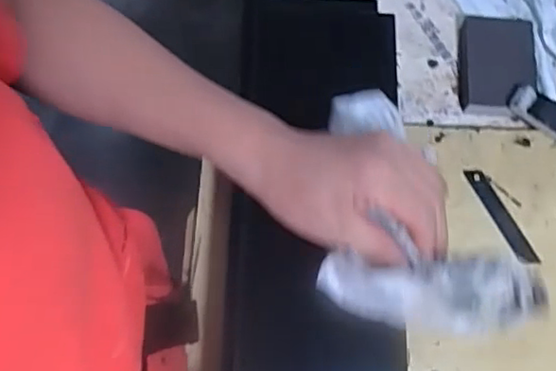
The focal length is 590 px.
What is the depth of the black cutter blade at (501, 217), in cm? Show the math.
Edges: (472, 169), (532, 264)
Physical span: about 10.3 cm
Span in pixels = sqrt((532 - 472)^2 + (264 - 169)^2) = 112 px
Distance = focal length * physical span / span in pixels = 590 * 10.3 / 112 = 54.3 cm
